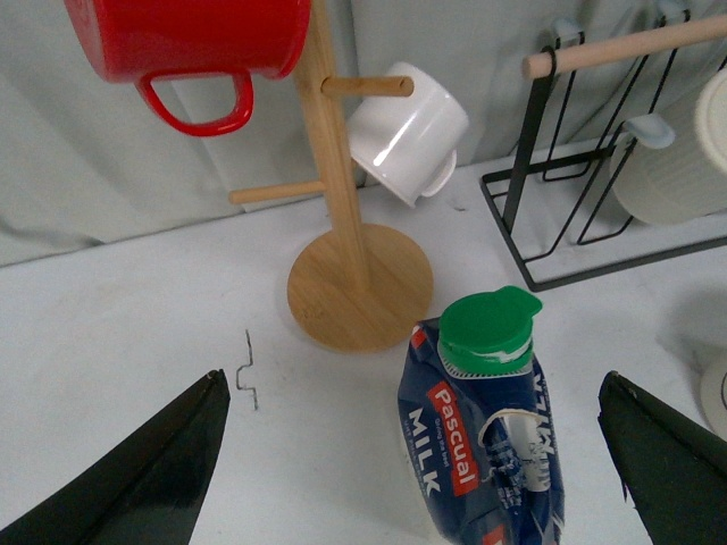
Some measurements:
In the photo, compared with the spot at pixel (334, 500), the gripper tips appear higher.
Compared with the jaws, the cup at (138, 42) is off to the left.
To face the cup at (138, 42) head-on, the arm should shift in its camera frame up.
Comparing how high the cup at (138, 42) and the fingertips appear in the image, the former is higher.
